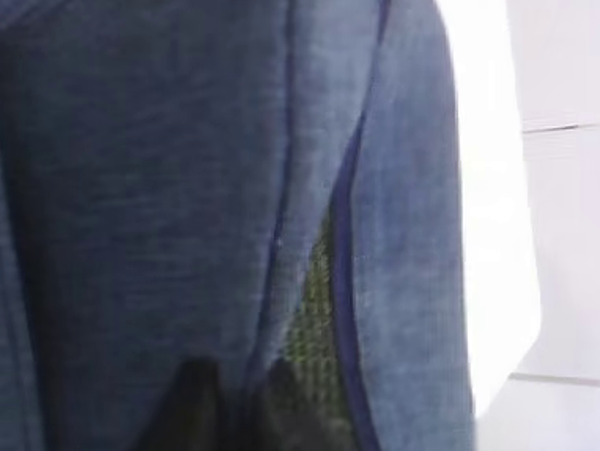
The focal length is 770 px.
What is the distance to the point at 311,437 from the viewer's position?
0.307ft

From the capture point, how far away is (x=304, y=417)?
0.099 metres

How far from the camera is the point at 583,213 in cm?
86.1

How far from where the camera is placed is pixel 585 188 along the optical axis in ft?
2.783

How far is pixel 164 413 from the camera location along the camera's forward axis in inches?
3.86

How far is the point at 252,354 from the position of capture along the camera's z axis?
0.109 metres

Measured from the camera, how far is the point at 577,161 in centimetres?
84.1
